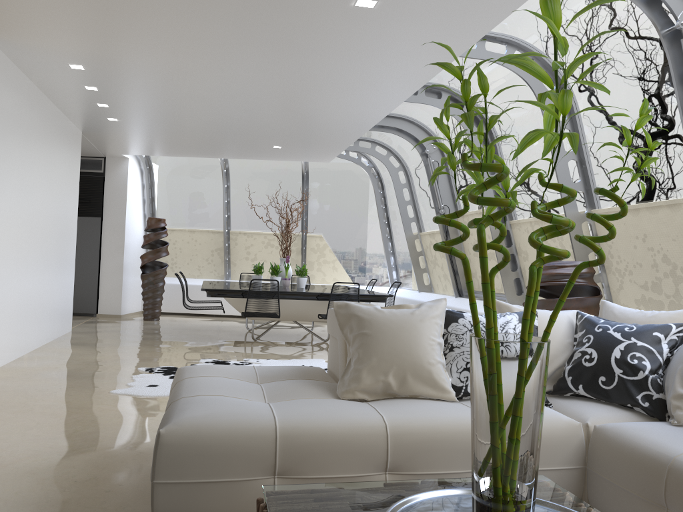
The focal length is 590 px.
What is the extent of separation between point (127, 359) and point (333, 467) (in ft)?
15.2

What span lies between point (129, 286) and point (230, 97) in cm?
577

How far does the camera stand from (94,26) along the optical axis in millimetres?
4635

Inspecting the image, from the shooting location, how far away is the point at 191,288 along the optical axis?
38.2ft

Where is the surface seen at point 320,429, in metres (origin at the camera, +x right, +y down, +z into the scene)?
(-0.08, 0.70, 2.39)

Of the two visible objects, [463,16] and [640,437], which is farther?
[463,16]

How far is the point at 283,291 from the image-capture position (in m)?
7.46

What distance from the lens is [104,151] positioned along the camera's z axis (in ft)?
33.4

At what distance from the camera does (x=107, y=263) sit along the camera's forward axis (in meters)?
10.7

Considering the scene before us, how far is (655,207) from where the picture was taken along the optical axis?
15.6 feet

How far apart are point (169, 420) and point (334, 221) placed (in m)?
9.53

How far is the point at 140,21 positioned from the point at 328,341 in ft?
17.6

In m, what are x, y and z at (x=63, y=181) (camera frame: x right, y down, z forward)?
(-3.63, -0.97, 7.73)

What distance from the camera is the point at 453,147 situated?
1.69 metres

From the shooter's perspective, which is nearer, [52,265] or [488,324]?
[488,324]

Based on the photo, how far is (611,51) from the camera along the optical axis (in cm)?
479

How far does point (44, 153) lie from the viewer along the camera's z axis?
22.3ft

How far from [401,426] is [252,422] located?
0.62 m

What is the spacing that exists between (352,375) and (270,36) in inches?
119

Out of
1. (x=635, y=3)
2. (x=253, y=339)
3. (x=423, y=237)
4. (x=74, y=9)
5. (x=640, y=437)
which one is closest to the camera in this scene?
(x=640, y=437)

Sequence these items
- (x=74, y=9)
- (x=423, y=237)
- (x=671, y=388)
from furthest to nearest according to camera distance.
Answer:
(x=423, y=237) → (x=74, y=9) → (x=671, y=388)

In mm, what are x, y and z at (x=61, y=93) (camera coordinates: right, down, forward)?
(-3119, -1818, 6593)

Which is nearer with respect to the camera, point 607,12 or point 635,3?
point 635,3
